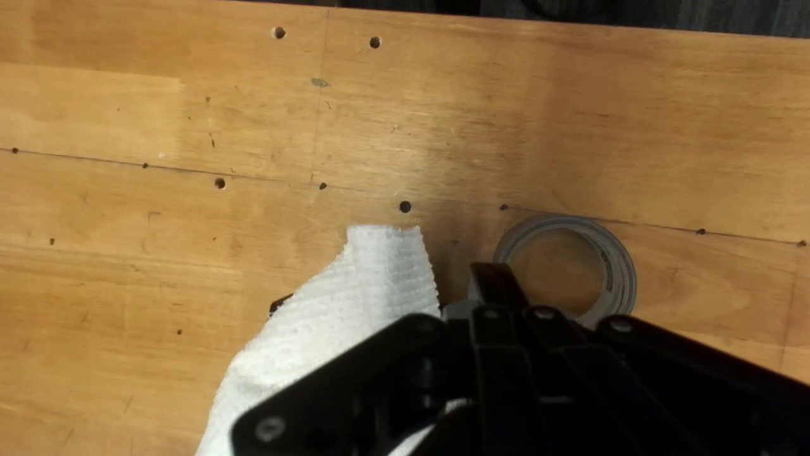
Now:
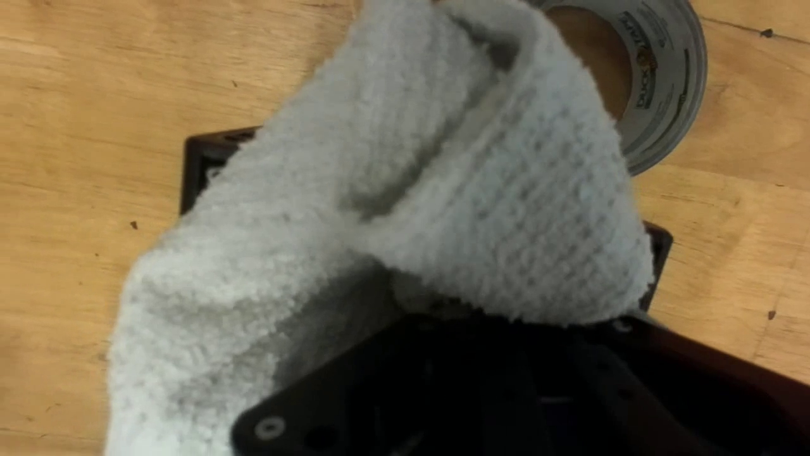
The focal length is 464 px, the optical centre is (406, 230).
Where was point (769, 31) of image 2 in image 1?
[703, 230]
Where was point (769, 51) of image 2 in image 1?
[706, 243]
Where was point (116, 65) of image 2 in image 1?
[272, 277]
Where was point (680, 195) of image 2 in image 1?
hidden
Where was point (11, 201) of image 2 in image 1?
[207, 359]
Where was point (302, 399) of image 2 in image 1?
on the gripper
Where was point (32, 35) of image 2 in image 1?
[229, 263]
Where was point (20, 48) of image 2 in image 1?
[222, 271]
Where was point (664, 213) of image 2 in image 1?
hidden
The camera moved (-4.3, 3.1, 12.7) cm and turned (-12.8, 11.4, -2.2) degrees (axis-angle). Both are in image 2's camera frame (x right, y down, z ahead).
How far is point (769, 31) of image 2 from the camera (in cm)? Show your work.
In image 1: (703, 230)
Lens distortion: small
Without the rotation = (703, 230) rotated by (12.8, -11.4, 2.2) degrees = (592, 138)
Disparity in x = 592 - 769 = -177 px
Pixels from centre = 592 - 406 = 186 px
Depth = (focal length * move right - pixels from centre * move ahead) / disparity = (464 * (-4.3) - 186 * 12.7) / (-177) = (-1995.2 - 2362.2) / (-177) = -4357.4 / (-177) = 24.6 cm
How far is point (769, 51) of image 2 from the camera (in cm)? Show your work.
In image 1: (706, 243)
Lens distortion: small
Without the rotation = (706, 243) rotated by (12.8, -11.4, 2.2) degrees = (593, 151)
Disparity in x = 593 - 769 = -176 px
Pixels from centre = 593 - 406 = 187 px
Depth = (focal length * move right - pixels from centre * move ahead) / disparity = (464 * (-4.3) - 187 * 12.7) / (-176) = (-1995.2 - 2374.9) / (-176) = -4370.1 / (-176) = 24.8 cm
